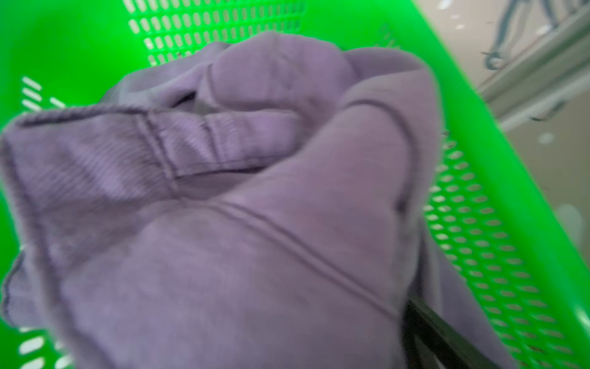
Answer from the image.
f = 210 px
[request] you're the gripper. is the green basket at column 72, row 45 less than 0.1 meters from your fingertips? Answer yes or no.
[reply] no
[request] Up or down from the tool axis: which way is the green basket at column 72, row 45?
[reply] up
